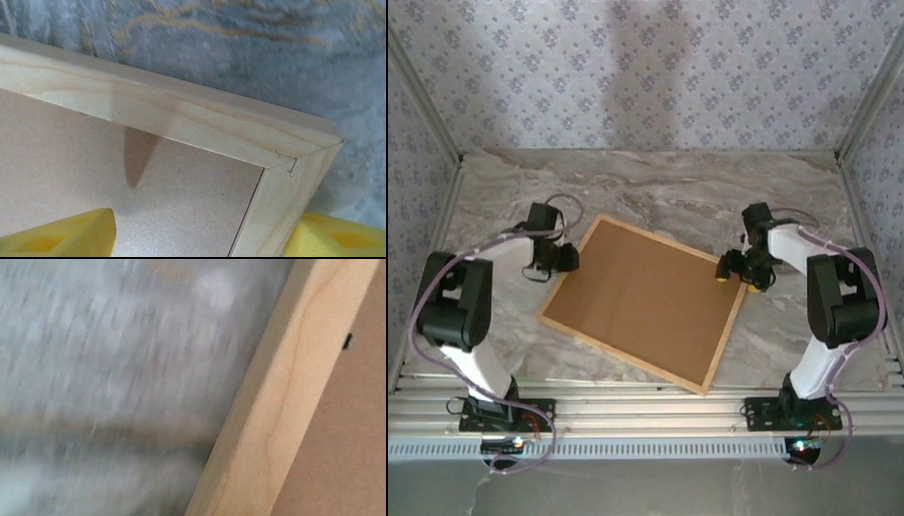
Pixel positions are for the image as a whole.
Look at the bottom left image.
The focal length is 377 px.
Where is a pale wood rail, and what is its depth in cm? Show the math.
Pixel: (290, 377)
Opposite edges: (235, 403), (305, 433)
Apparent size = √((305 − 235)² + (433 − 403)²) = 76 px
Actual size ≈ 1.8 cm
Depth = focal length × actual size / apparent size = 377 × 1.8 / 76 = 8.9 cm
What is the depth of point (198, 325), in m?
0.096
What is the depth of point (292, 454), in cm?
9.2
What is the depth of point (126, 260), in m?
0.090
